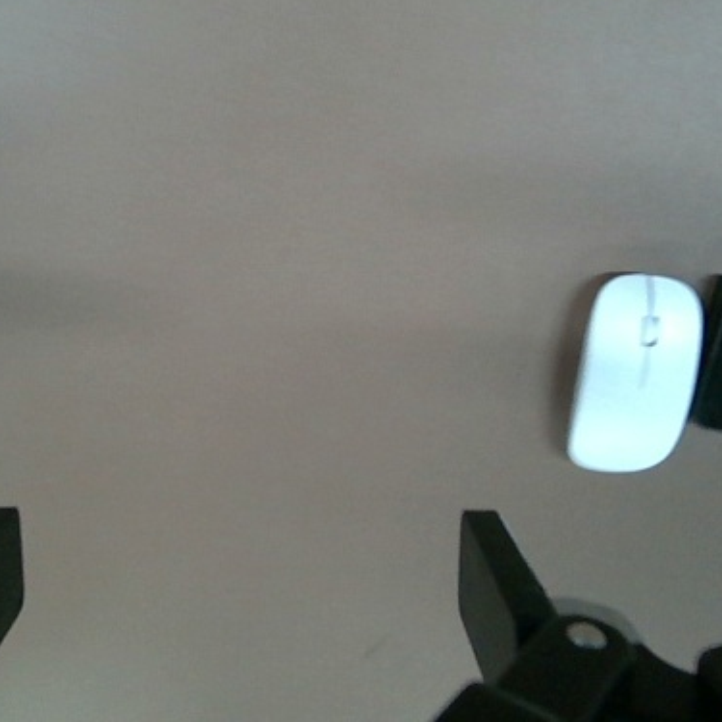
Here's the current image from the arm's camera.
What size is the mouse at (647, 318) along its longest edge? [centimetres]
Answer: roughly 10.9 cm
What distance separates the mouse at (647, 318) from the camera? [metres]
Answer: roughly 0.379 m
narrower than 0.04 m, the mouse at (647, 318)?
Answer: nope
